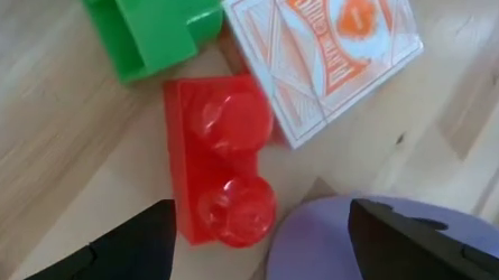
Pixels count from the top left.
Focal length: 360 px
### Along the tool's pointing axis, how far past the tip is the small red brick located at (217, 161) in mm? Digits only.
19

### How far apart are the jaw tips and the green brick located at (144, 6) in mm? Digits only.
71

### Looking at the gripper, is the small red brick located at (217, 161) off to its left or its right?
left

